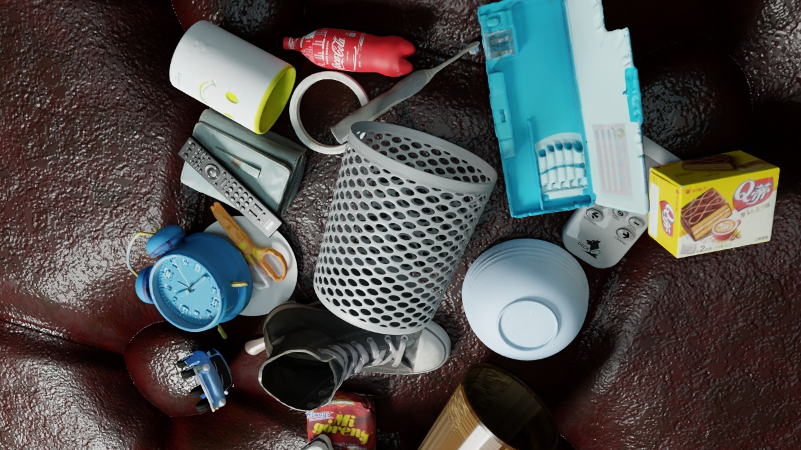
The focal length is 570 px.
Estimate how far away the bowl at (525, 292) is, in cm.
66.2
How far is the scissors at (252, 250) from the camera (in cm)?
70.6
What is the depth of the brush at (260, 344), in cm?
74.9
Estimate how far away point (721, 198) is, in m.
0.570
